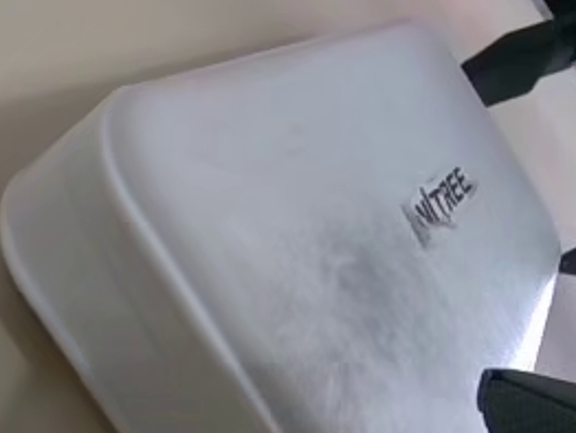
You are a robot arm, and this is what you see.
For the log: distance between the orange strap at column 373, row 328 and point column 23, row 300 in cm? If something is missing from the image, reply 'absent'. absent
How far into the scene is the box at column 306, row 352, counting from the camera in cm? If something is missing from the image, reply 'absent'. Around 11.3 cm
